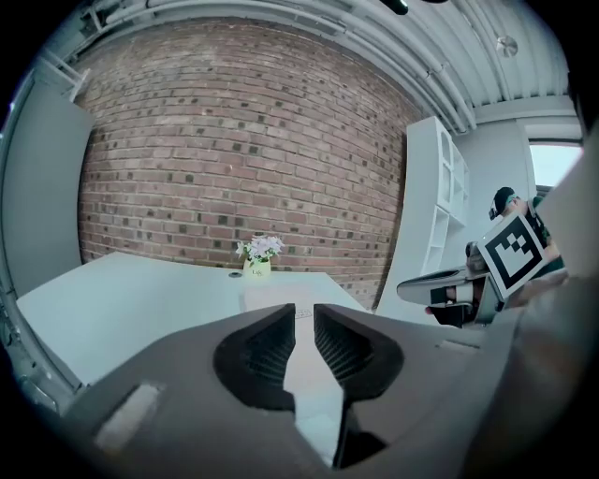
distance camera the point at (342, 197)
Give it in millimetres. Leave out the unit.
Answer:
777
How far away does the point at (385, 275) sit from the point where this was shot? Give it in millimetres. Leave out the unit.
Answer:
1031
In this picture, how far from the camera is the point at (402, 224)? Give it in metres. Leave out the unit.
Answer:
0.882
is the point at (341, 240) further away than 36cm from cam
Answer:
Yes.
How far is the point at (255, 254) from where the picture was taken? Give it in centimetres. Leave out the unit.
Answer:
53.2
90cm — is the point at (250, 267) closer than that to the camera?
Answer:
Yes.
